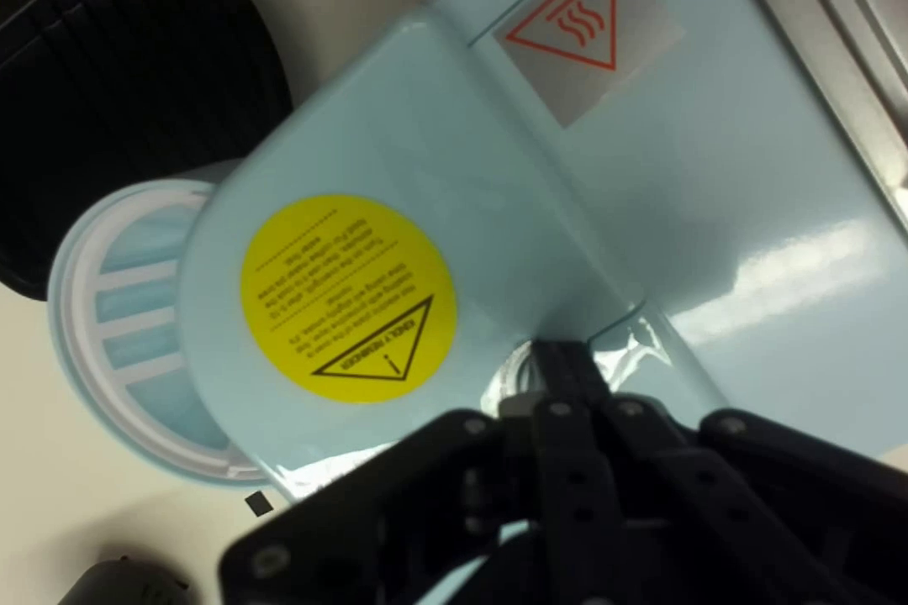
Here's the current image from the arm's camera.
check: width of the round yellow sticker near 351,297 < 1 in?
no
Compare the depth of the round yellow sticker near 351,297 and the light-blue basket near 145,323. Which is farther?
light-blue basket
